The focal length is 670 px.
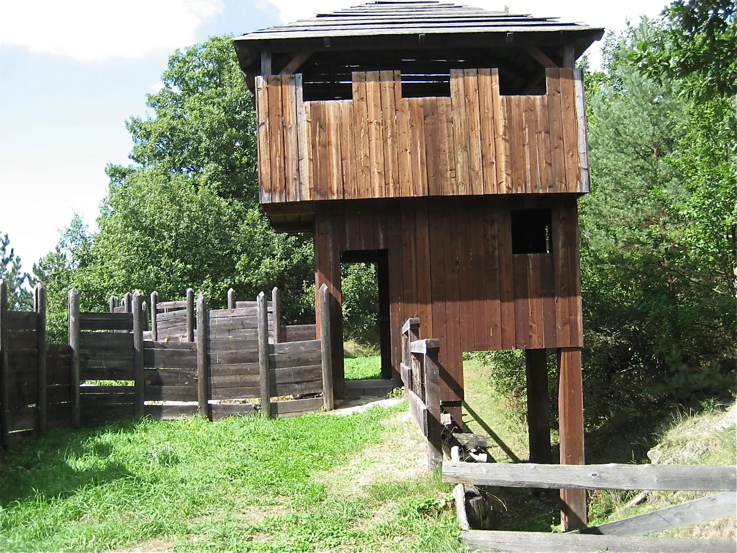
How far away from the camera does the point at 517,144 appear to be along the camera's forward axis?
11.2m

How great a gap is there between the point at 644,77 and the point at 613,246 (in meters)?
6.03

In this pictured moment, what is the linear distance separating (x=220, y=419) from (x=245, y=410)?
431 mm

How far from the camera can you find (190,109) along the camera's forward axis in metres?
32.3

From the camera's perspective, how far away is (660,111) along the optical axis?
866 inches

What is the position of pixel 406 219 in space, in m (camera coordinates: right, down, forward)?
(0.66, -0.99, 11.73)

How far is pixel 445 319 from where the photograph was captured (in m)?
11.6

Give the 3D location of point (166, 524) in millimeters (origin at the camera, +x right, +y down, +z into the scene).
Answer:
(-1989, 2432, 6570)

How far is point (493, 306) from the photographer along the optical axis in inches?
454

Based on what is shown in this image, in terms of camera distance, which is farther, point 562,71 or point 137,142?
point 137,142

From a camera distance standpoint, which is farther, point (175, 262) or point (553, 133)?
point (175, 262)

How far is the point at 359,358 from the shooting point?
26750 mm

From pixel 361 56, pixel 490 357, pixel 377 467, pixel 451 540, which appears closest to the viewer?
pixel 451 540

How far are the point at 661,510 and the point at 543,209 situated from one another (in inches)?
303

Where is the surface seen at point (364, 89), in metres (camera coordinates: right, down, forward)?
(-0.07, -3.14, 11.24)

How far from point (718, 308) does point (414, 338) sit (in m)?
9.34

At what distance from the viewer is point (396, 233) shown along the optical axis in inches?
462

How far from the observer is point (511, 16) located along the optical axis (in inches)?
468

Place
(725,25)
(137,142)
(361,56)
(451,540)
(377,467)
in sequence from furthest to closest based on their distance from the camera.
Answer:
(137,142) > (361,56) > (725,25) > (377,467) > (451,540)

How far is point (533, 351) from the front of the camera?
1466 centimetres

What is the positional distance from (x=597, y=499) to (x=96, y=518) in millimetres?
10127

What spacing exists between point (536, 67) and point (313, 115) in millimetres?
4571

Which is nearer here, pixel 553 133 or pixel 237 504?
pixel 237 504
